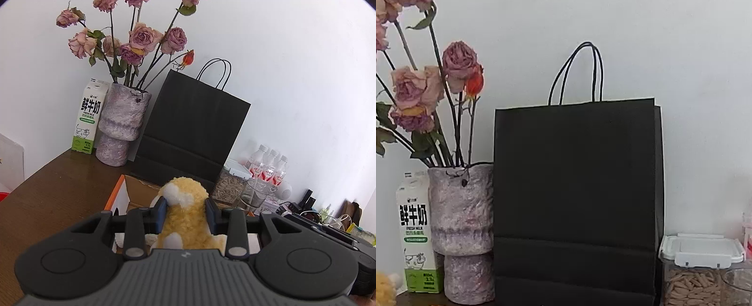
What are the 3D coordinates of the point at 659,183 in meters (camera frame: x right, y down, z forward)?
(0.135, 0.041, 0.504)

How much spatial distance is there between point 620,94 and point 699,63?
0.467ft

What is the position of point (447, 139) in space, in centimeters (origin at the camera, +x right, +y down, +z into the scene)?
(-19.6, -2.8, 60.0)

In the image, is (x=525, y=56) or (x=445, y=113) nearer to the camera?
(x=445, y=113)

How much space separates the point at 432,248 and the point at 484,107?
287mm

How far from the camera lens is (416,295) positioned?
62.6cm

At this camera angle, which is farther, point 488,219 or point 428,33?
point 428,33

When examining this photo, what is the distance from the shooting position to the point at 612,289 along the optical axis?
488 millimetres

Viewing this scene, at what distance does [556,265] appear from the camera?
0.522 metres

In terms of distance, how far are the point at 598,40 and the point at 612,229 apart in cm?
32.9

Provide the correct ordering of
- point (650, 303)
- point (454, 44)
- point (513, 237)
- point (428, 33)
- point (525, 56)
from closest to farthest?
point (650, 303)
point (454, 44)
point (513, 237)
point (525, 56)
point (428, 33)

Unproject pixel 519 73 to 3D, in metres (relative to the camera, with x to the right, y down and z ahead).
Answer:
(-0.081, -0.150, 0.669)

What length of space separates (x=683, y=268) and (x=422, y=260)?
0.473 m

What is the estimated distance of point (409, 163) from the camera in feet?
2.521

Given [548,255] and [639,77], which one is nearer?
[548,255]

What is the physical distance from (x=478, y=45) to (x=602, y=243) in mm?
459

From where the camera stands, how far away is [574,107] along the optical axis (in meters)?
0.525

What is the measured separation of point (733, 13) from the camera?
1.757ft

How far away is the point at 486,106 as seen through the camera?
69.3 cm

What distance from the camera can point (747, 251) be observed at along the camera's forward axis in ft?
1.555

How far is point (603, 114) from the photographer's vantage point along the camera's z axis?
0.501 m

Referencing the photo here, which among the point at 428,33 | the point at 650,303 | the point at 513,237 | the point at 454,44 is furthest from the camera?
the point at 428,33

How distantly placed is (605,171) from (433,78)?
0.280 meters
